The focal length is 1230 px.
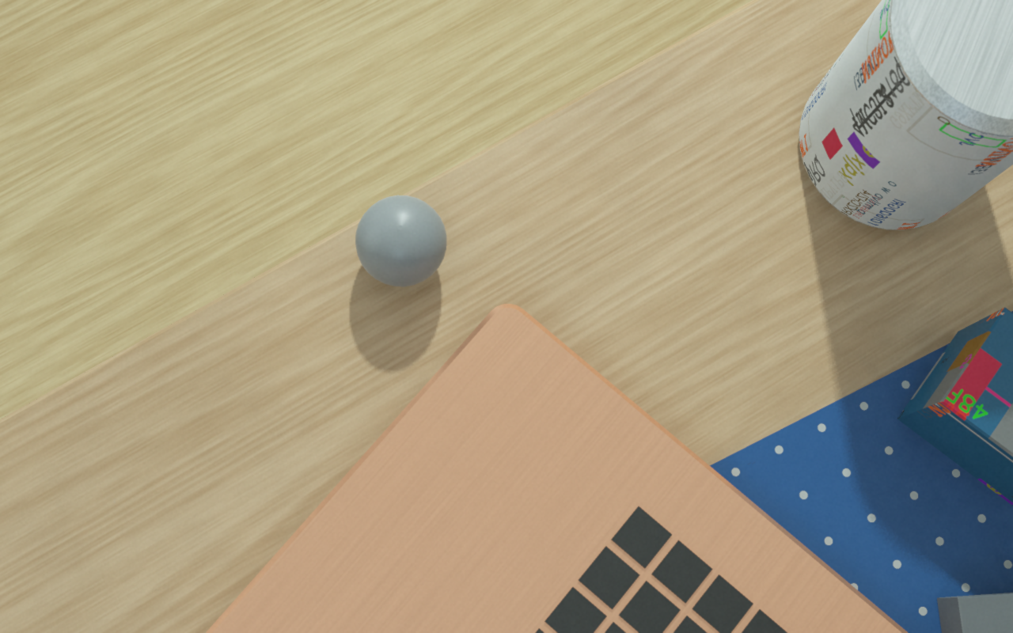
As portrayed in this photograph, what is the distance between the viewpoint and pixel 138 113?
129.4 centimetres

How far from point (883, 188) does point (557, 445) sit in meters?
0.154

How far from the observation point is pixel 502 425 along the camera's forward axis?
1.495 feet

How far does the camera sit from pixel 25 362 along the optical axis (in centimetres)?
122.7

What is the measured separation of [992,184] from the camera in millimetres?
505

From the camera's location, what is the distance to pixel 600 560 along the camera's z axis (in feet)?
1.462

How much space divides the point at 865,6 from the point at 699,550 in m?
0.242

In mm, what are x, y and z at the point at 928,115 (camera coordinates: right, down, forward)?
(138, -66, 401)

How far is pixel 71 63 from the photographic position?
51.26 inches

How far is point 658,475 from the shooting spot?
0.455m

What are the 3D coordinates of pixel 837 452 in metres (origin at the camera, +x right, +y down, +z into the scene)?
(0.128, 0.052, 0.473)

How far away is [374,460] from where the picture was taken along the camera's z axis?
0.450 meters

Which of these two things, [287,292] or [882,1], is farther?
[287,292]

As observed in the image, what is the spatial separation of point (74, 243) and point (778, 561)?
986 mm

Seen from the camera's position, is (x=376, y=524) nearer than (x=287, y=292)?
Yes

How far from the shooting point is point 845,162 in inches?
18.21

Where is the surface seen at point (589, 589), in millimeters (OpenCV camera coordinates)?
(30, 99, 443)

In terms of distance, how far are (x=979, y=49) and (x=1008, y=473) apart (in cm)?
15.6

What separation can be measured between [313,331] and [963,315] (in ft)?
0.845

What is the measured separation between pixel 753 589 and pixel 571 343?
0.375ft
